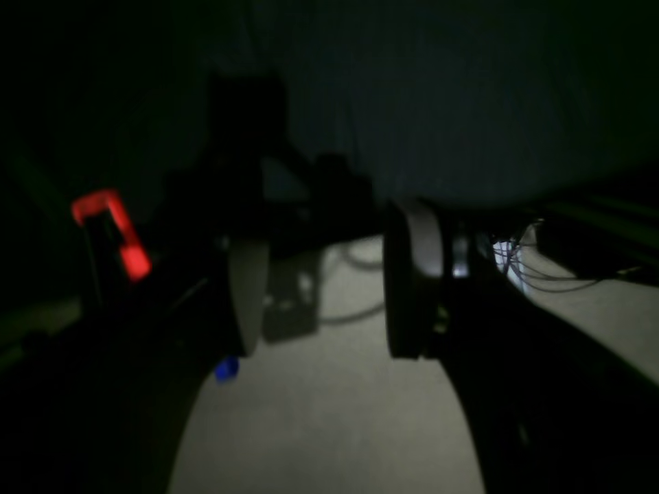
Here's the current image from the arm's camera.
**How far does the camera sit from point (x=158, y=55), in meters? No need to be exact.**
Approx. 0.21 meters.

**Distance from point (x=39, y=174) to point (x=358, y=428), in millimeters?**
Approx. 563 millimeters.

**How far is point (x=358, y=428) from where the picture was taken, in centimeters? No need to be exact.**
Approx. 62 centimeters.

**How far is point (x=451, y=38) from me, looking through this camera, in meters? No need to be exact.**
Approx. 0.19 meters.

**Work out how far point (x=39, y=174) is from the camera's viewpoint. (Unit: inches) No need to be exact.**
Approx. 10 inches.

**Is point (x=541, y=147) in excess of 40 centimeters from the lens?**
No.

